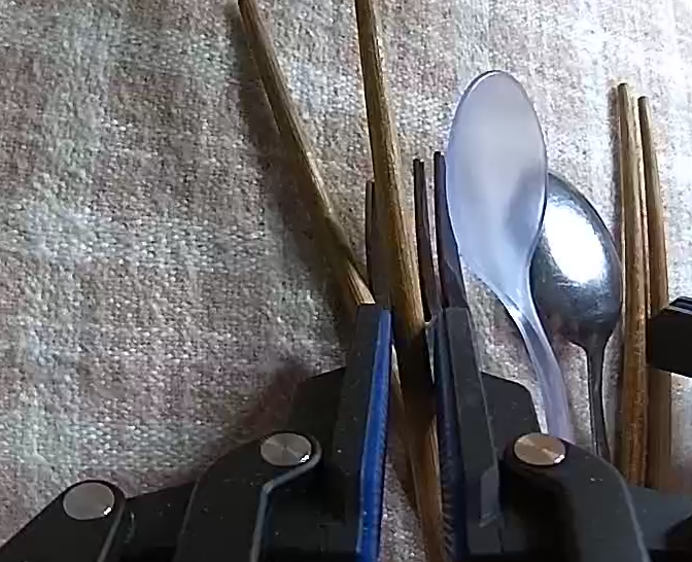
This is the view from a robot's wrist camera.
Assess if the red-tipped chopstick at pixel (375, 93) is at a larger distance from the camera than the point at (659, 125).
No
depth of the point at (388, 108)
Somewhere near 141 millimeters.
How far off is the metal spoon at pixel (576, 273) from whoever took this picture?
Somewhere near 167 millimeters.
